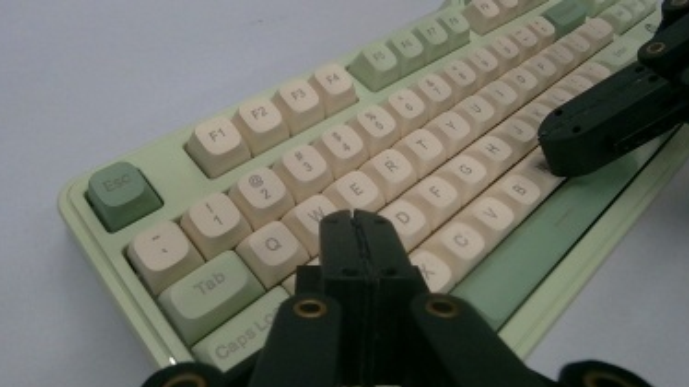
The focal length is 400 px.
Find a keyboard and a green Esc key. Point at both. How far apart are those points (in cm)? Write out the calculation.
Keyboard: at (391, 133), depth: about 16.1 cm
Green Esc key: at (124, 198), depth: about 12.7 cm
Difference across the image: about 9.6 cm
Depth difference = 16.1 - 12.7 = 3.4 cm
Distance = sqrt(difference across the image^2 + depth difference^2) = sqrt(9.6^2 + 3.4^2) = 10.2 cm
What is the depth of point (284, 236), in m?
0.131
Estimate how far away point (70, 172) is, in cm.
17.8
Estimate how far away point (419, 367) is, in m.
0.066
